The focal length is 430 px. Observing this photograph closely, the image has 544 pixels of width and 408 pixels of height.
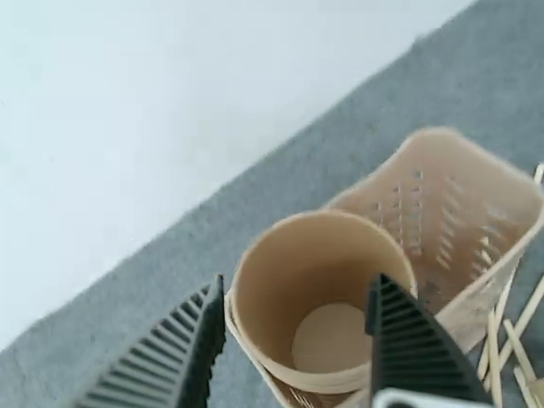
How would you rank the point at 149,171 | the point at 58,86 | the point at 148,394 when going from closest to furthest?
1. the point at 148,394
2. the point at 58,86
3. the point at 149,171

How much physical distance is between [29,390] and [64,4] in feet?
0.936

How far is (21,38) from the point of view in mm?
259

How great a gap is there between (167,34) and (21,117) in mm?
118

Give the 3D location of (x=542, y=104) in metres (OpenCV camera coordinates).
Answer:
(0.217, -0.080, 0.356)

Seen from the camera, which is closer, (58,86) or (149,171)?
(58,86)

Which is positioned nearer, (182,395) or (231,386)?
(182,395)

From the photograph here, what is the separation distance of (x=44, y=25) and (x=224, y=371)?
26.1 cm

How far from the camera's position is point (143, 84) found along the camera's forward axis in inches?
12.74

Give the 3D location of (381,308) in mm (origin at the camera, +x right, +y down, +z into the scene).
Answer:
(27, 26, 107)

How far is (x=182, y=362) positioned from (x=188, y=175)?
310 millimetres

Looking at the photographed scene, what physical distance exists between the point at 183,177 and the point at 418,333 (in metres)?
0.314

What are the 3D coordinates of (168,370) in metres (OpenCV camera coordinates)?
(-0.021, 0.034, 0.087)

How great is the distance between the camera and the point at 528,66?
37.2cm

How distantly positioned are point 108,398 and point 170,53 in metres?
0.277

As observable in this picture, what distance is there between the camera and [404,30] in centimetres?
39.5

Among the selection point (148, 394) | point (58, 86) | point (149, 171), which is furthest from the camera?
point (149, 171)

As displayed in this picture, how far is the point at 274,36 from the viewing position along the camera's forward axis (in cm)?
34.1

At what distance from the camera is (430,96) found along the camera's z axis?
1.229ft

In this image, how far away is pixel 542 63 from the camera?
0.371m

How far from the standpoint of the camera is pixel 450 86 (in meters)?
0.375

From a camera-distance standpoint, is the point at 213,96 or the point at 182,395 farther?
the point at 213,96

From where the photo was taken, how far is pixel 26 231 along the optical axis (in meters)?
0.373
